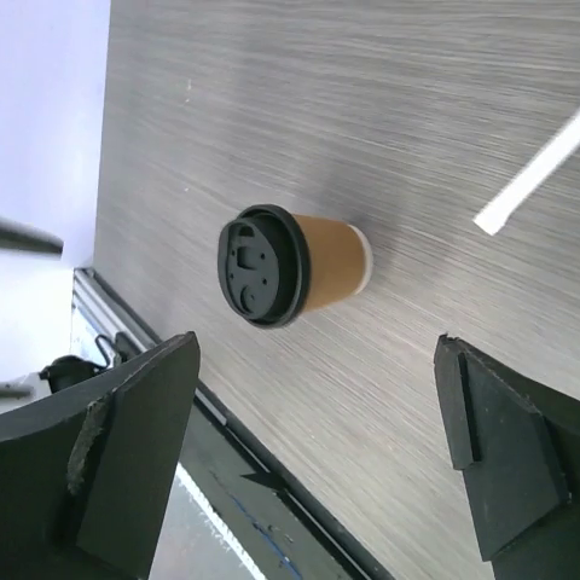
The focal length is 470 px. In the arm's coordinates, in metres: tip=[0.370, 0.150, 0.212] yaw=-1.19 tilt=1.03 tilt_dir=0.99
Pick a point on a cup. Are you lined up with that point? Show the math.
Cup: at (288, 265)
Going straight down, the gripper lands at: (542, 299)
Error right in the picture ≈ -0.129 m
Error up in the picture ≈ 0.019 m
Picture right, in the arm's axes = (cos(yaw), sin(yaw)) = (cos(-1.19), sin(-1.19)) = (0.372, -0.928)
Picture up, in the arm's axes = (-sin(yaw), cos(yaw)) = (0.928, 0.372)
Move = error right * picture right + error up * picture up = -0.129 * (0.372, -0.928) + 0.019 * (0.928, 0.372) = (-0.030, 0.127) m
Target = tip + move = (0.370, 0.150) + (-0.030, 0.127) = (0.340, 0.277) m
Length of the move = sqrt((-0.030)^2 + 0.127^2) = 0.130 m
Lined up (within 0.02 m)? 0.130 >= 0.02, so no
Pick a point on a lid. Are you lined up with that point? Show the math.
Lid: at (264, 248)
Going straight down, the gripper lands at: (542, 299)
Error right in the picture ≈ -0.143 m
Error up in the picture ≈ 0.030 m
Picture right, in the arm's axes = (cos(yaw), sin(yaw)) = (cos(-1.19), sin(-1.19)) = (0.372, -0.928)
Picture up, in the arm's axes = (-sin(yaw), cos(yaw)) = (0.928, 0.372)
Move = error right * picture right + error up * picture up = -0.143 * (0.372, -0.928) + 0.030 * (0.928, 0.372) = (-0.025, 0.144) m
Target = tip + move = (0.370, 0.150) + (-0.025, 0.144) = (0.345, 0.294) m
Length of the move = sqrt((-0.025)^2 + 0.144^2) = 0.146 m
Lined up (within 0.02 m)? 0.146 >= 0.02, so no
